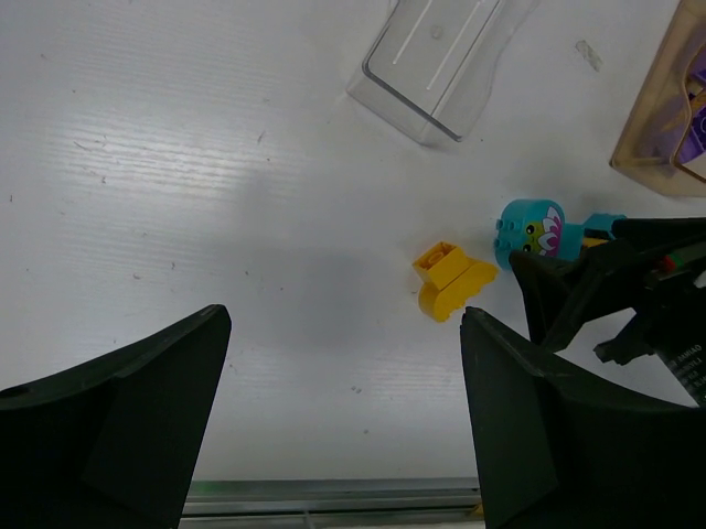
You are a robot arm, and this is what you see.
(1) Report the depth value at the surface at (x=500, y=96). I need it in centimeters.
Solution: It's roughly 34.4 cm from the lens.
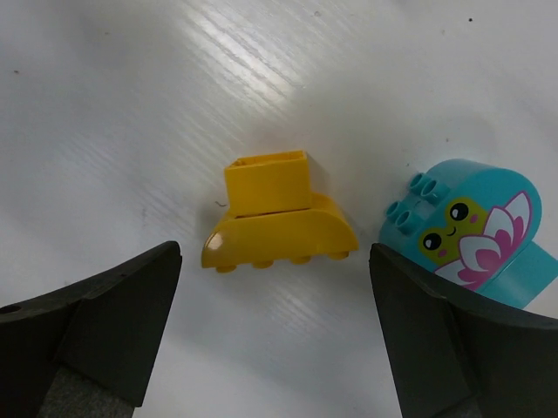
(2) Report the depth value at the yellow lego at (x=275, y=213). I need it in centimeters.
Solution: It's roughly 13.2 cm from the lens.
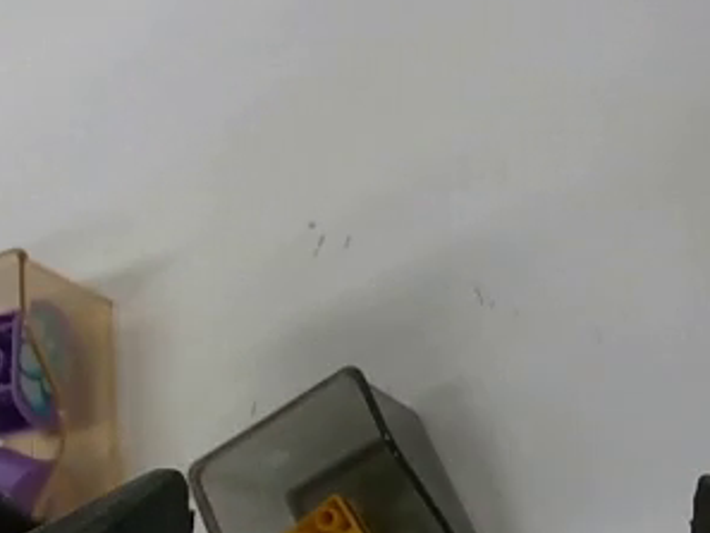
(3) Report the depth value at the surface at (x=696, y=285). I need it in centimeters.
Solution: It's roughly 36.1 cm from the lens.
